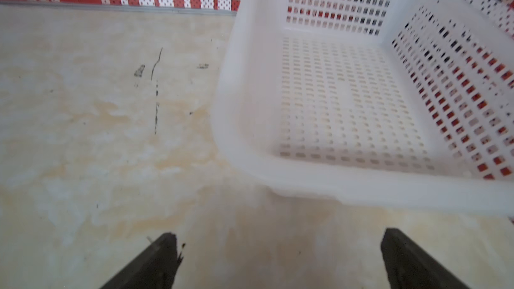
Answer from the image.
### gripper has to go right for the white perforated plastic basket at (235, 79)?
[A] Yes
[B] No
[B]

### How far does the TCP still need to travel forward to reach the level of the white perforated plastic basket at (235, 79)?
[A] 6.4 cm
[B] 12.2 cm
[A]

